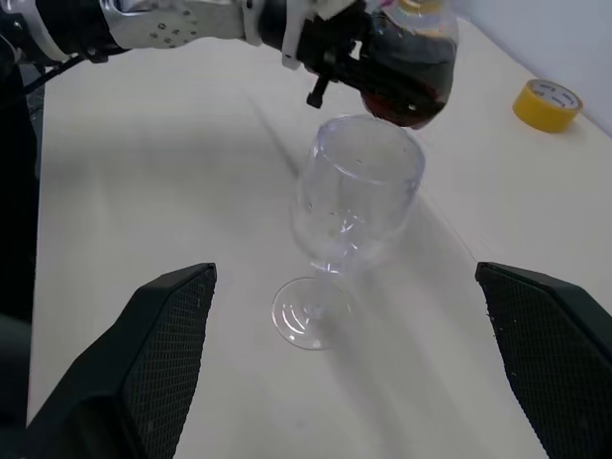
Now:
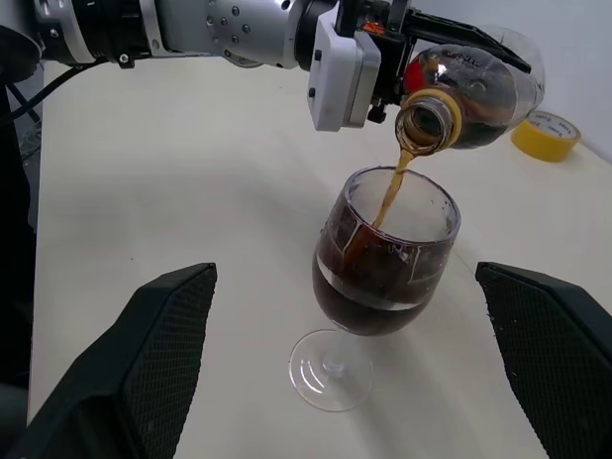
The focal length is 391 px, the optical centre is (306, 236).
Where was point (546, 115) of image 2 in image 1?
[550, 85]
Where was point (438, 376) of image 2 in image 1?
[412, 325]
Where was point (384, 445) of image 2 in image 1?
[355, 381]
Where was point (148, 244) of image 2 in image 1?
[146, 192]
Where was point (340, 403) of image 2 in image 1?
[317, 343]
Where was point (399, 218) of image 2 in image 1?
[368, 164]
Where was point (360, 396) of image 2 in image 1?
[337, 338]
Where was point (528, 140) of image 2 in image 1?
[530, 110]
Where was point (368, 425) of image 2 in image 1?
[342, 364]
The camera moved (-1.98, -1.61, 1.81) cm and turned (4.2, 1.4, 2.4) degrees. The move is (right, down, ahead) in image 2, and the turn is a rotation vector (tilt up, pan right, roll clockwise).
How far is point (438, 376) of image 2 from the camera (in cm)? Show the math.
Match in image 1: (412, 325)
Lens distortion: small
With the camera's turn undone = (412, 325) rotated by (-4.2, -1.4, -2.4) degrees = (408, 351)
Disparity in x = 408 - 438 = -30 px
Pixels from centre = 408 - 306 = 102 px
Depth = (focal length * move right - pixels from centre * move ahead) / disparity = (391 * (-1.98) - 102 * 1.81) / (-30) = (-774.18 - 184.62) / (-30) = -958.8 / (-30) = 32.0 cm
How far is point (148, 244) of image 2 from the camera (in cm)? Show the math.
Match in image 1: (146, 192)
Lens distortion: small
With the camera's turn undone = (146, 192) rotated by (-4.2, -1.4, -2.4) degrees = (134, 227)
Disparity in y = 227 - 244 = -17 px
Pixels from centre = 227 - 236 = -9 px
Depth = (focal length * move down - pixels from centre * move ahead) / disparity = (391 * (-1.61) - (-9) * 1.81) / (-17) = (-629.51 - (-16.29)) / (-17) = -613.22 / (-17) = 36.1 cm
